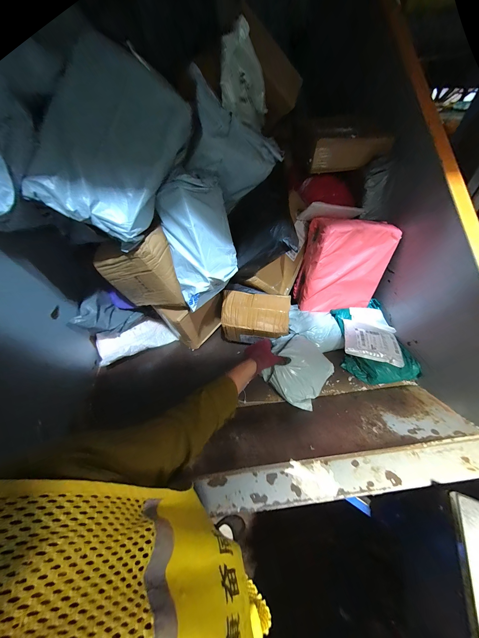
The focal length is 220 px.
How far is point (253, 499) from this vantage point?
424mm

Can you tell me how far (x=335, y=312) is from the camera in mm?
757

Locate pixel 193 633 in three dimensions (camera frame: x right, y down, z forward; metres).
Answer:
(-0.038, 0.257, 0.179)

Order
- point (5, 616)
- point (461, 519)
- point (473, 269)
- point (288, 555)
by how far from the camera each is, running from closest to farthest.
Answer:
point (5, 616) → point (461, 519) → point (473, 269) → point (288, 555)

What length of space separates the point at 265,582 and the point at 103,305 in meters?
1.25

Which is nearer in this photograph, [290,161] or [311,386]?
[311,386]

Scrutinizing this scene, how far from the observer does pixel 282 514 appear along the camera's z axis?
3.490ft

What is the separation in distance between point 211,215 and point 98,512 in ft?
1.84

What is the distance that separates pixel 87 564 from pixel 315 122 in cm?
99.7

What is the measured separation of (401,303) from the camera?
2.211 feet

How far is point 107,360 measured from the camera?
704 millimetres

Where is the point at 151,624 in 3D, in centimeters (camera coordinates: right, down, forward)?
(-6.4, 22.3, 15.9)

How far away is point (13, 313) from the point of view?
0.58m

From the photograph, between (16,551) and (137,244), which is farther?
(137,244)

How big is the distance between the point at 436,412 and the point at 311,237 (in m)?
0.57

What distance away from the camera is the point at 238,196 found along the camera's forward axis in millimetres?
639

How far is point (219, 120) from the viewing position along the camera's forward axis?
46.4cm

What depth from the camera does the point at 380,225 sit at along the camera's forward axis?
1.983ft

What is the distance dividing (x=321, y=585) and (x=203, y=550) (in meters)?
1.00

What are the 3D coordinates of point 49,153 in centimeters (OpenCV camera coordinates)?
(-41.5, -36.2, 47.9)

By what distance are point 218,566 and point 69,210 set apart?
0.60 m

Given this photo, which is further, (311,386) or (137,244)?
(311,386)

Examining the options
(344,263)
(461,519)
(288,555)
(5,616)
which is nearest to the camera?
(5,616)
